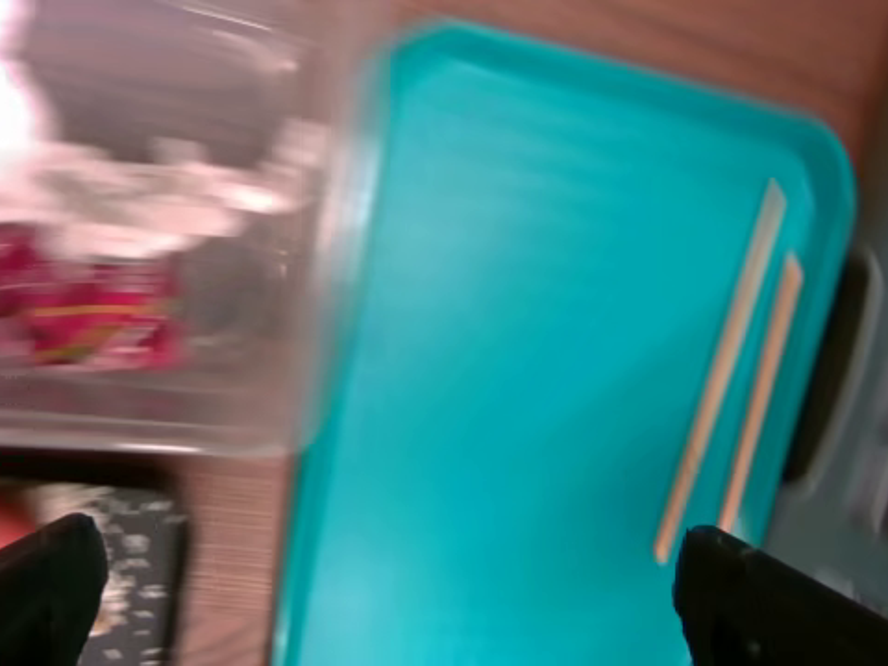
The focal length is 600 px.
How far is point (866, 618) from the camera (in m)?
0.06
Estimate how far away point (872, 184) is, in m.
0.36
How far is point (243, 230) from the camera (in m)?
0.29
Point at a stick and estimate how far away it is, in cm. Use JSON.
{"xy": [770, 215], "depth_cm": 36.1}
